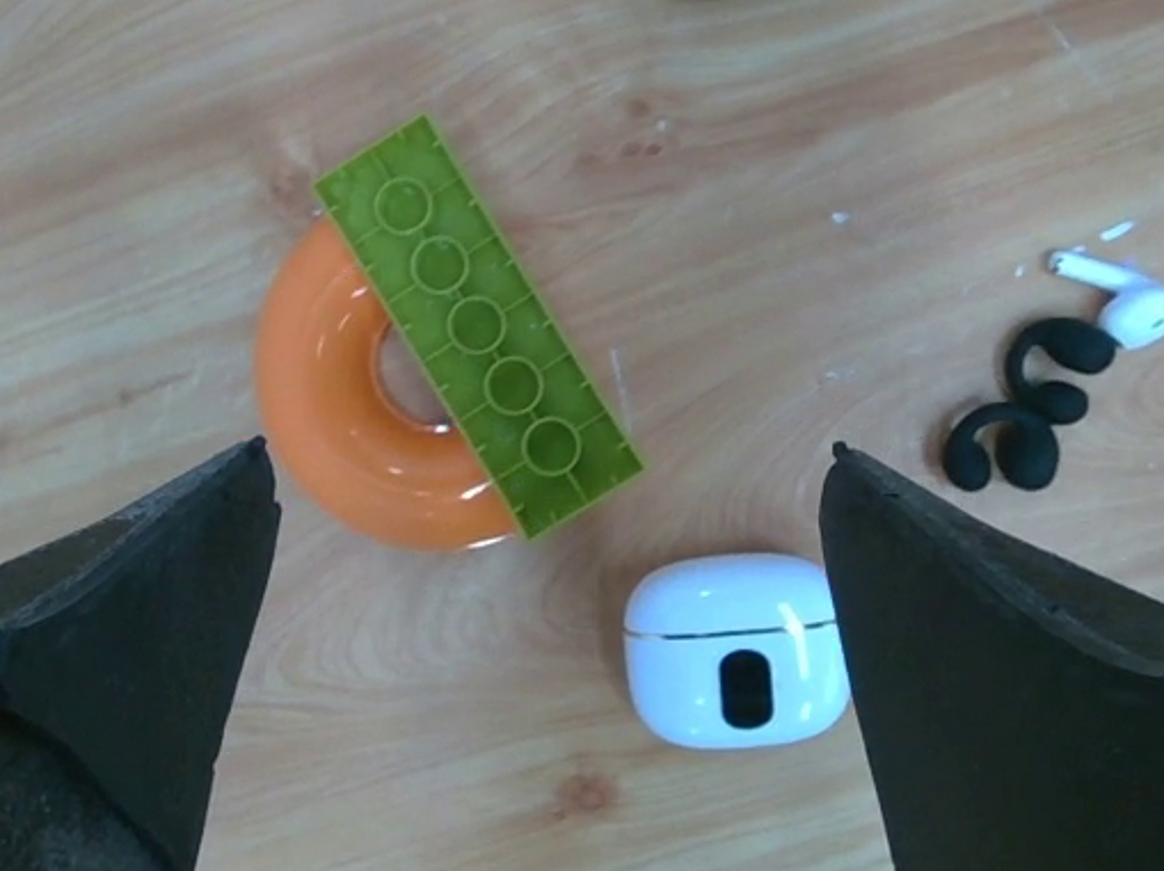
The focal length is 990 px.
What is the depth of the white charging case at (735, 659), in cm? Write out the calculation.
True span ≈ 4.4 cm
Edges: (722, 557), (746, 745)
Span in pixels = sqrt((746 - 722)^2 + (745 - 557)^2) = 190 px
Depth = focal length * true span / span in pixels = 990 * 4.4 / 190 = 22.9 cm
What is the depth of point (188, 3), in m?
0.261
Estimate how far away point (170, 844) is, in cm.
11.0
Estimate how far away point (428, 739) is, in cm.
25.5
